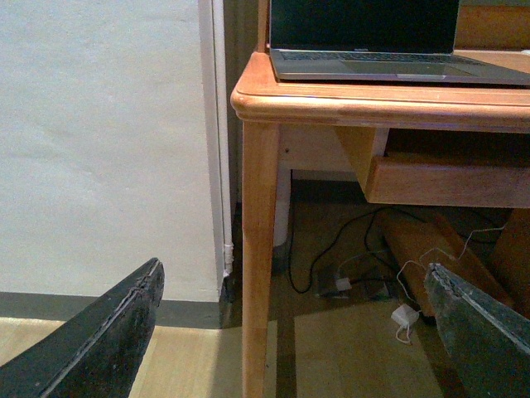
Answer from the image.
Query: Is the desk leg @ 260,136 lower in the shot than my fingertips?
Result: No
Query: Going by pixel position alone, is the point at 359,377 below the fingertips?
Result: Yes
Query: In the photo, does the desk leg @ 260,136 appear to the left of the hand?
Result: Yes
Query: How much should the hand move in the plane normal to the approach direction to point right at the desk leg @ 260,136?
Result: 13 mm left; 39 mm down
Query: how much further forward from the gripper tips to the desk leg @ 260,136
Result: 245 mm
